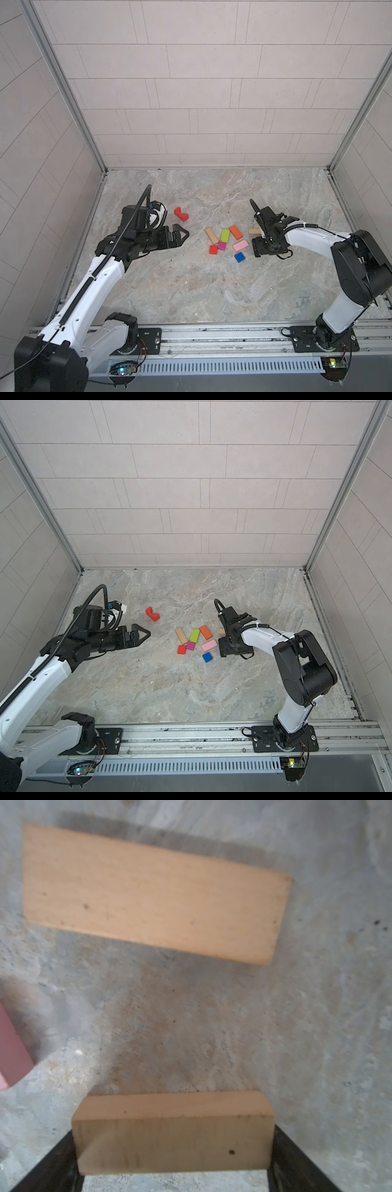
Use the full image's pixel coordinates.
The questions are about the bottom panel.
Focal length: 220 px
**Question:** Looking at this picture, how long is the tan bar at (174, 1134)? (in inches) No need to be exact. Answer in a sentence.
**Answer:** Based on the photo, the length of the tan bar at (174, 1134) is estimated at 3 in.

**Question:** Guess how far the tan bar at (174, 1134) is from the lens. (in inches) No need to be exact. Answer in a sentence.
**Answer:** From the lens, the tan bar at (174, 1134) is about 3 in away.

